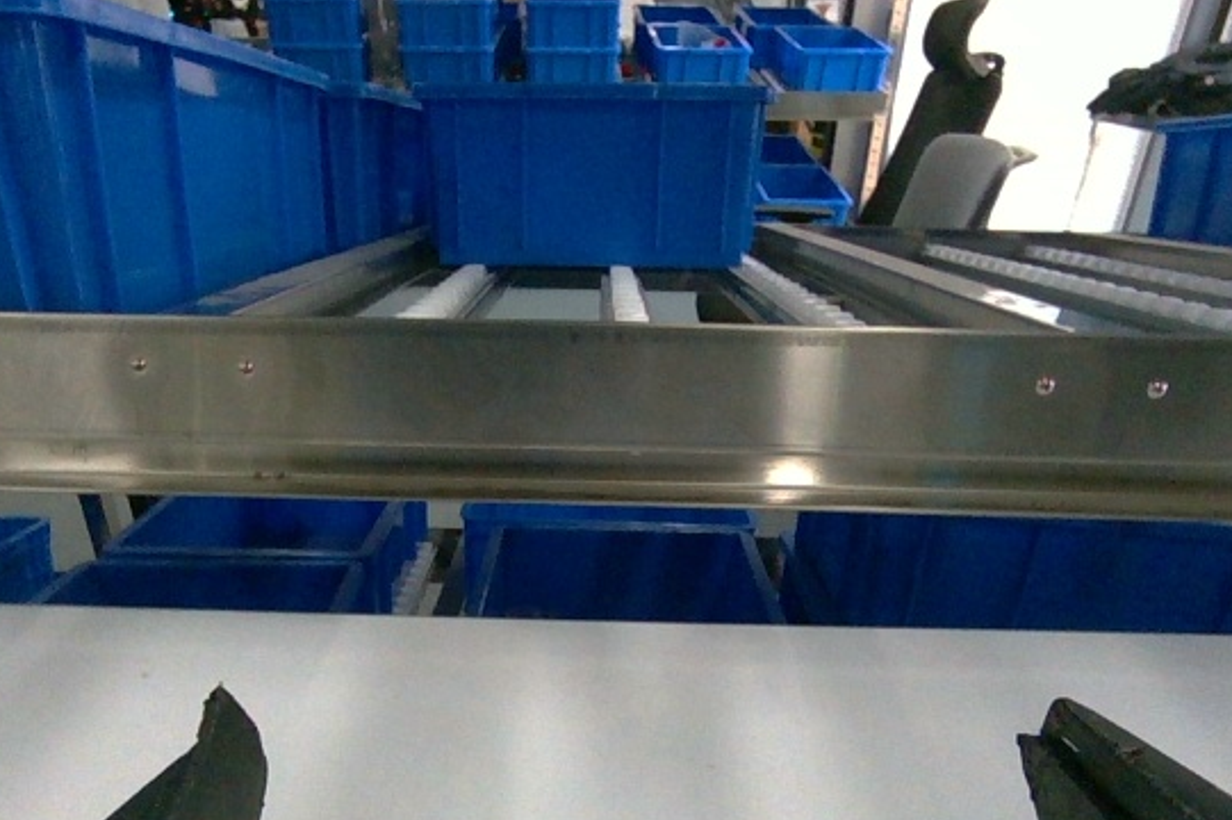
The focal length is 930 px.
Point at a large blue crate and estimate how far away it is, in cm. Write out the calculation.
Location: (643, 201)
Endpoints: (436, 176), (752, 176)
Span in pixels = 752 - 436 = 316 px
Real span ≈ 30.7 cm
Distance from the camera = focal length * real span / span in pixels = 930 * 30.7 / 316 = 90.4 cm
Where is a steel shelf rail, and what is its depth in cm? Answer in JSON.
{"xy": [1173, 445], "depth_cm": 49.5}
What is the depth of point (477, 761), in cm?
45.9
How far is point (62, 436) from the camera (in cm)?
49.9
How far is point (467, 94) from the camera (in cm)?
87.0
